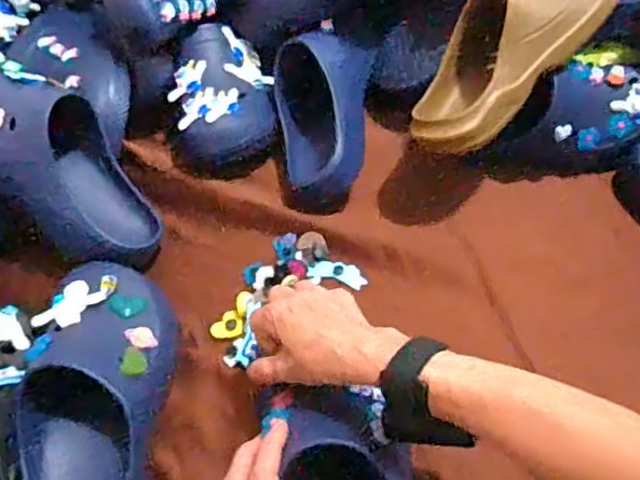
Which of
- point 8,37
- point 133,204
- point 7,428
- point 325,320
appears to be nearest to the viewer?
point 325,320

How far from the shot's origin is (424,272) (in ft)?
2.10

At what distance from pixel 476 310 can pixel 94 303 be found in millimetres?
359

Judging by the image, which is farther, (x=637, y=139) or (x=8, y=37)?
(x=8, y=37)

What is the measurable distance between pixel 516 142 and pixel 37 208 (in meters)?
0.50

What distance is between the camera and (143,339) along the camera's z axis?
1.844 ft

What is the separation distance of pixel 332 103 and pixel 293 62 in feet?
0.22

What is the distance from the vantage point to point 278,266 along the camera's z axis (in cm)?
64.3

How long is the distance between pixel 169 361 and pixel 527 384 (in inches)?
13.18

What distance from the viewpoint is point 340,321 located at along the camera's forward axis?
1.498 ft

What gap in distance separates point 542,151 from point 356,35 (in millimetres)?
249

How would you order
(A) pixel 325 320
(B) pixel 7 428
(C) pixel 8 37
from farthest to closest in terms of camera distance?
1. (C) pixel 8 37
2. (B) pixel 7 428
3. (A) pixel 325 320

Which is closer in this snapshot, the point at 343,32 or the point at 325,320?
the point at 325,320

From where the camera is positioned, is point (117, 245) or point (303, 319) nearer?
point (303, 319)

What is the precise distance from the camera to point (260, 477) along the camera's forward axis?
1.423 ft

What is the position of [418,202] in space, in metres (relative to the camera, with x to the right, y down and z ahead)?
(0.114, -0.043, 0.699)

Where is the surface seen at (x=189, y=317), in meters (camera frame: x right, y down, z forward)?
(-0.128, 0.078, 0.626)

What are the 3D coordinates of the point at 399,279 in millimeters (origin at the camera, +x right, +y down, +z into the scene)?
(85, 42, 639)

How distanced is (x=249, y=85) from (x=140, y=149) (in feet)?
0.52

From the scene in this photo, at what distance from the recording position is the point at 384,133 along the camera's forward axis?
734mm

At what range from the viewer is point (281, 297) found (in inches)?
20.23

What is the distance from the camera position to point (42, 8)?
0.81m

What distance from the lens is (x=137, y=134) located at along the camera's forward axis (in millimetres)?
795
